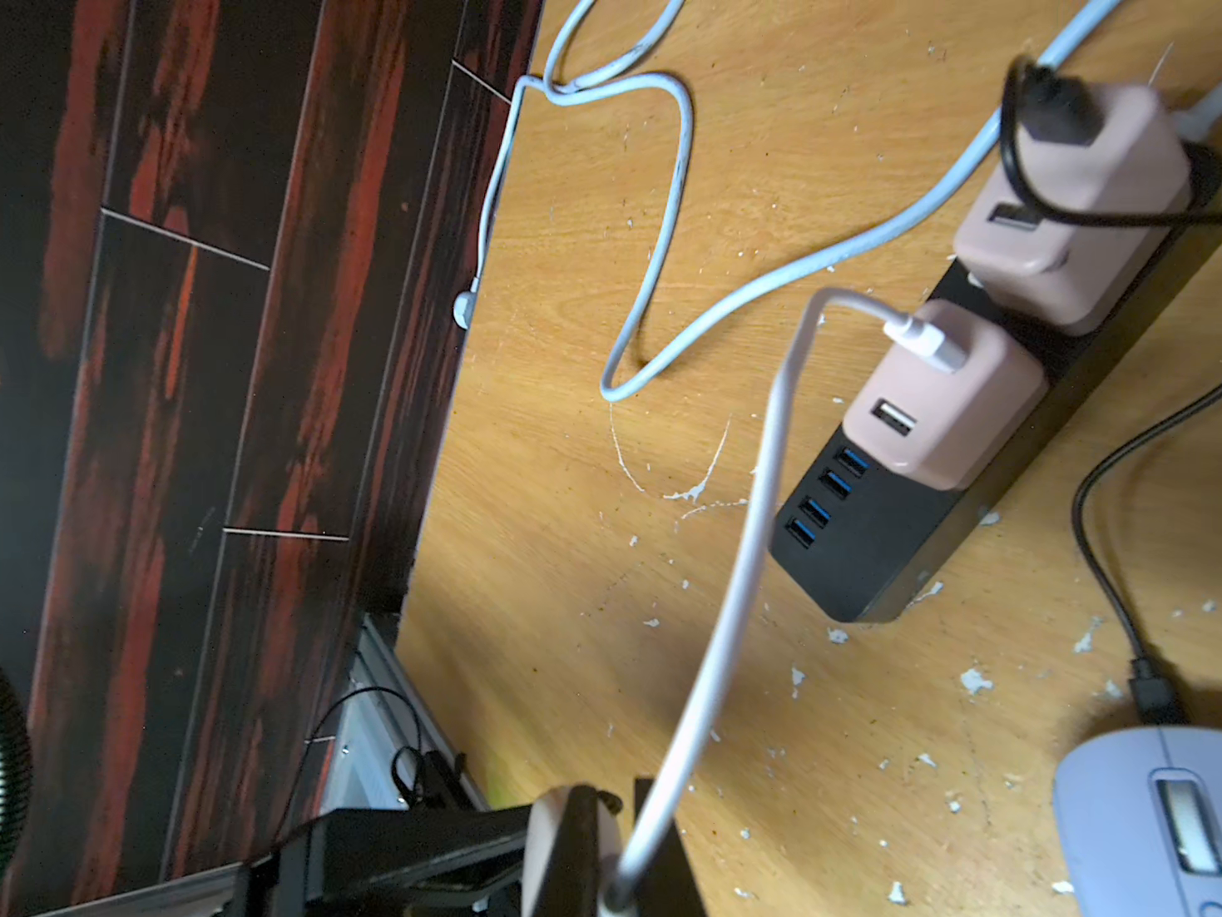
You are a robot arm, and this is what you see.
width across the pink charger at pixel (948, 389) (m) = 0.041
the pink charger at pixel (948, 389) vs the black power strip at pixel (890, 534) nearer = pink charger
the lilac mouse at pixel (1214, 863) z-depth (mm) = 128
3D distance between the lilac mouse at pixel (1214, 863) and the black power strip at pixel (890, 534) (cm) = 9.9
